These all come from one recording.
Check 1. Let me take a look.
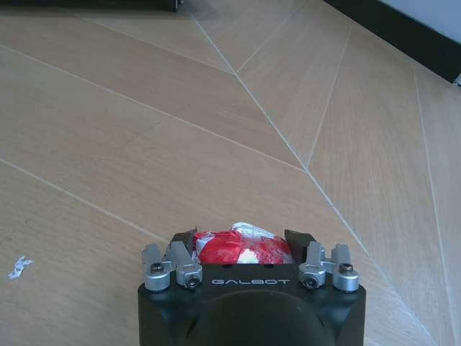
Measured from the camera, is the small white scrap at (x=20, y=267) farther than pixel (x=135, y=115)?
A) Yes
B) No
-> B) No
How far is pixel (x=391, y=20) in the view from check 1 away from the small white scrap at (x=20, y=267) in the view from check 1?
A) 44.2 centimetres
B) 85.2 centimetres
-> B) 85.2 centimetres
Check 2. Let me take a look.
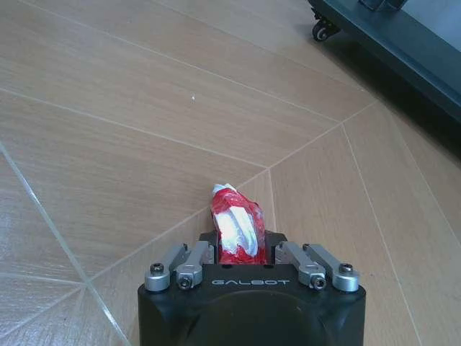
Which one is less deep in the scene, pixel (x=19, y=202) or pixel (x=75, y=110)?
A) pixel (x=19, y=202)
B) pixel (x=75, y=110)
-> A) pixel (x=19, y=202)
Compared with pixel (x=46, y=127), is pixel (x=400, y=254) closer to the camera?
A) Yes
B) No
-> B) No
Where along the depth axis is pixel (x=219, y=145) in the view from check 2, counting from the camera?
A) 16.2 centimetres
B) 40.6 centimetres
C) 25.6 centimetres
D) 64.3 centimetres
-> C) 25.6 centimetres
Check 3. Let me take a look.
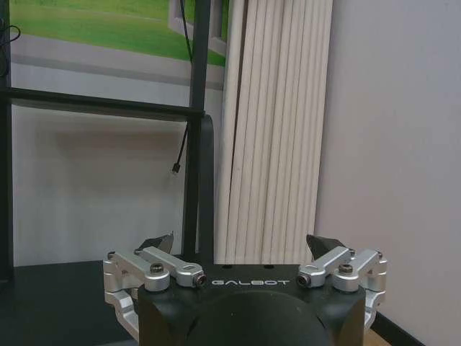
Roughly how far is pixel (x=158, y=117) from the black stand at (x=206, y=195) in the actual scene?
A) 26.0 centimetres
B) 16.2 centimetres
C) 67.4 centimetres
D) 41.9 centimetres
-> A) 26.0 centimetres
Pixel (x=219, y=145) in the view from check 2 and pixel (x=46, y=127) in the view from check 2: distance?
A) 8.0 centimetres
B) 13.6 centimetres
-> B) 13.6 centimetres
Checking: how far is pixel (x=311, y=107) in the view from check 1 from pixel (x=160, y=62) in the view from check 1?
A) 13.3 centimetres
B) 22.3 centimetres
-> B) 22.3 centimetres
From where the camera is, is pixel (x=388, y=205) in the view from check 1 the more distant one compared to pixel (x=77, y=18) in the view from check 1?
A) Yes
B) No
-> B) No
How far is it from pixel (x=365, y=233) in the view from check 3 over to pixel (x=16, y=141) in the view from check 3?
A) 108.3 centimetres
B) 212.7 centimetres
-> A) 108.3 centimetres
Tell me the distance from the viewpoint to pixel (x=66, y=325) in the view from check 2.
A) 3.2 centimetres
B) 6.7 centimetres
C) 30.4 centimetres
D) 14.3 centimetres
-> D) 14.3 centimetres
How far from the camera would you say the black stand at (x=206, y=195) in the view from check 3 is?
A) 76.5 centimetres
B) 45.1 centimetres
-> A) 76.5 centimetres
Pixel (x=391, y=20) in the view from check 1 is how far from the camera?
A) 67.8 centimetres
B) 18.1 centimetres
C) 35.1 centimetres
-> A) 67.8 centimetres
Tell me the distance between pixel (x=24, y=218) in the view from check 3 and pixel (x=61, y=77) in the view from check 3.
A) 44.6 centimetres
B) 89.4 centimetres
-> A) 44.6 centimetres
